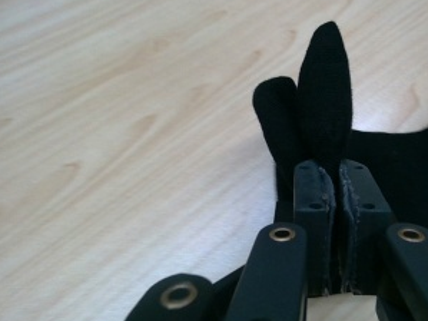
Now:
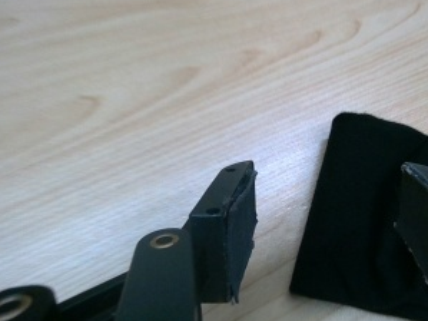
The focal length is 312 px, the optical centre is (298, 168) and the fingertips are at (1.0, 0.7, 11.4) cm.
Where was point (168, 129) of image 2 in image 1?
[136, 173]
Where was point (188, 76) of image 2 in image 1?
[148, 124]
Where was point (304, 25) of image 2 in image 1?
[243, 49]
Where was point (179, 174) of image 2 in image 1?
[150, 207]
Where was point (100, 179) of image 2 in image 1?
[86, 227]
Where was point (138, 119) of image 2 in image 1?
[111, 171]
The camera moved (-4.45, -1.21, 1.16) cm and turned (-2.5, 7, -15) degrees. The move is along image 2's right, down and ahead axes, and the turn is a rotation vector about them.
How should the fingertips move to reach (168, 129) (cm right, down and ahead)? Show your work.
In image 1: (136, 173)
Lens distortion: small
Corrected for the turn = (136, 173) rotated by (2.5, -7, 15) degrees = (90, 109)
Shift in x = 90 - 168 = -78 px
Pixels from centre = 90 - 298 = -208 px
Depth = (focal length × move right - pixels from centre × move ahead) / shift = (312 × (-4.45) - (-208) × 1.16) / (-78) = (-1388.4 - (-241.28)) / (-78) = -1147.12 / (-78) = 14.7 cm
Right of the camera = (x - centre x) × depth / focal length = (168 - 298) × 14.7 / 312 = -6.1 cm
Down from the camera = (y - centre y) × depth / focal length = (129 - 168) × 14.7 / 312 = -1.8 cm
Offset = (right, down, depth) - fingertips = (-6.1, -1.8, 14.7) - (1.0, 0.7, 11.4) = (-7.1, -2.5, 3.3) cm
Would closing now pinch that exact spot? no
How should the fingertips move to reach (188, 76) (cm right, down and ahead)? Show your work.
In image 1: (148, 124)
Lens distortion: small
Corrected for the turn = (148, 124) rotated by (2.5, -7, 15) degrees = (117, 61)
Shift in x = 117 - 188 = -71 px
Pixels from centre = 117 - 298 = -181 px
Depth = (focal length × move right - pixels from centre × move ahead) / shift = (312 × (-4.45) - (-181) × 1.16) / (-71) = (-1388.4 - (-209.96)) / (-71) = -1178.44 / (-71) = 16.6 cm
Right of the camera = (x - centre x) × depth / focal length = (188 - 298) × 16.6 / 312 = -5.9 cm
Down from the camera = (y - centre y) × depth / focal length = (76 - 168) × 16.6 / 312 = -4.9 cm
Offset = (right, down, depth) - fingertips = (-5.9, -4.9, 16.6) - (1.0, 0.7, 11.4) = (-6.9, -5.6, 5.2) cm
Would closing now pinch that exact spot? no
